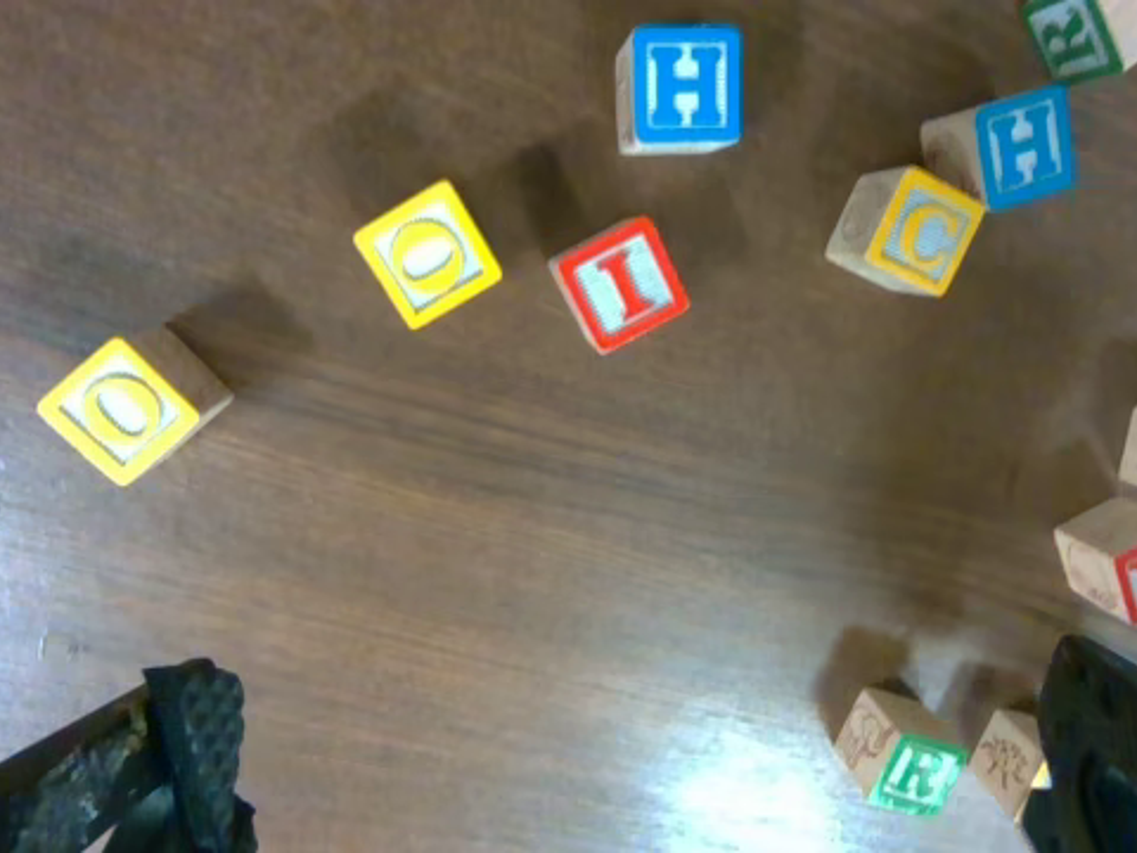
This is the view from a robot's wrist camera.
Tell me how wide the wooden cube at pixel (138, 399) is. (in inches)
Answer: 1.6 in
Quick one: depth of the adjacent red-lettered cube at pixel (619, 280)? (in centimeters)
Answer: 22.0 cm
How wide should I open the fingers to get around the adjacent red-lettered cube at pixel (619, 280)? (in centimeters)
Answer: 3.1 cm
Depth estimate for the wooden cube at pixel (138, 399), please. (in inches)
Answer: 8.2 in
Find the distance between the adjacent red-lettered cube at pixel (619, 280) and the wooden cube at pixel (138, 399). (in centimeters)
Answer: 13.6 cm
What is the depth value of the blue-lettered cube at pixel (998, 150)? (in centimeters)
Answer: 22.9 cm
